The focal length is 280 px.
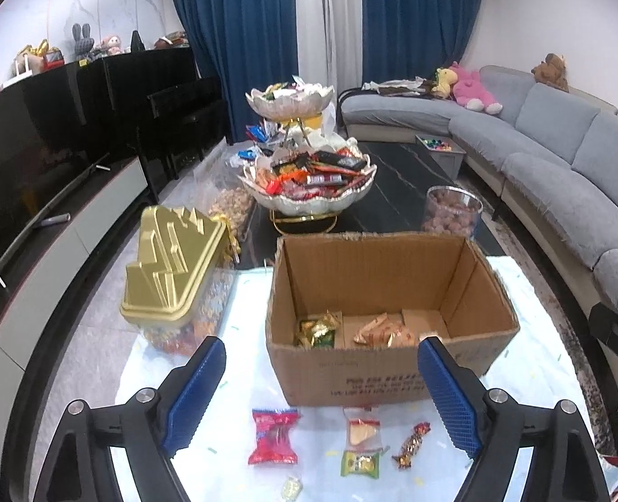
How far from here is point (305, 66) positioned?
206.4 centimetres

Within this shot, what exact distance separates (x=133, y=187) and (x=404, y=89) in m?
1.97

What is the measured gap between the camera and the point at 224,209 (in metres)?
0.63

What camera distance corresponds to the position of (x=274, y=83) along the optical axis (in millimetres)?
2176

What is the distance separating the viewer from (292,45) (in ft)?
6.35

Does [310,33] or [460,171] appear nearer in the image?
[460,171]

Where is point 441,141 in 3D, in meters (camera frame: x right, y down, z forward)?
(0.898, -0.766, 1.637)

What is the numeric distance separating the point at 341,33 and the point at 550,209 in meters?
2.25

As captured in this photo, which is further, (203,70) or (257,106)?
(203,70)

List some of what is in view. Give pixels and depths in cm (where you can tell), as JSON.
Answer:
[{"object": "cardboard box", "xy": [387, 359], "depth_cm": 21.0}, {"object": "pink packet", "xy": [275, 436], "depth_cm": 25.5}, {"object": "pale cloth", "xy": [535, 301], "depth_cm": 37.6}, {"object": "gold candies", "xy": [318, 329], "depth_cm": 35.5}, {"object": "twisted foil candy", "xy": [412, 444], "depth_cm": 23.7}, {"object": "clear sandwich-looking packet", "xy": [362, 431]}]

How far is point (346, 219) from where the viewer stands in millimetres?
612

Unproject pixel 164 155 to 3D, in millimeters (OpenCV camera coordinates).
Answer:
(-1103, -734, 1804)

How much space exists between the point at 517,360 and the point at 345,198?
400 millimetres

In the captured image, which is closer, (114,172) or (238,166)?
(238,166)

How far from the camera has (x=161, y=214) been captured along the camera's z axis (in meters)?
0.33

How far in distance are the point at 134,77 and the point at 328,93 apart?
1740 millimetres

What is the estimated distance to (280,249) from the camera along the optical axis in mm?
303

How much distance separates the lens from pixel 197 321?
342 mm
